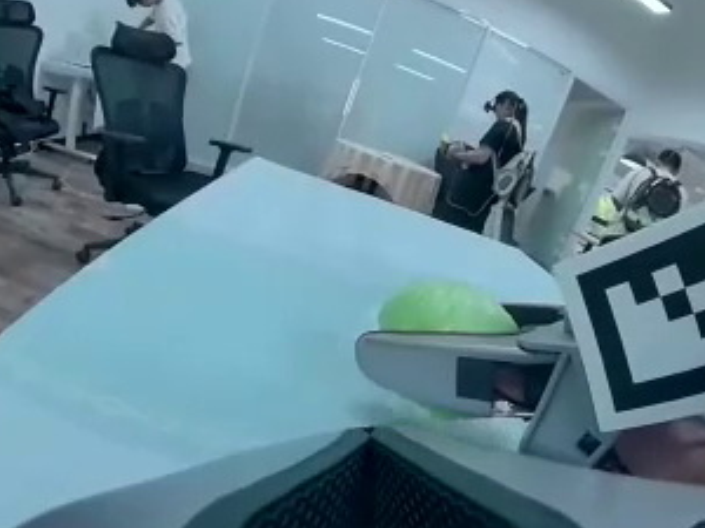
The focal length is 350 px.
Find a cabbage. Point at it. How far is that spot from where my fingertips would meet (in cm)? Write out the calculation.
Where the fingertips would meet: pixel (382, 423), depth ≈ 11.0 cm
Cabbage: pixel (450, 310), depth ≈ 20.5 cm
Forward = object depth − fingertip depth = 20.5 − 11.0 = 9.5 cm
Right of the fingertips ≈ 4.6 cm
Down from the fingertips ≈ -2.4 cm
Straight-line distance = √(forward² + right² + down²) = √(9.5² + 4.6² + (-2.4)²) = 10.8 cm
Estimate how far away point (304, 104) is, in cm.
322.5
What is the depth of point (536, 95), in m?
3.373
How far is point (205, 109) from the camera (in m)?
3.138
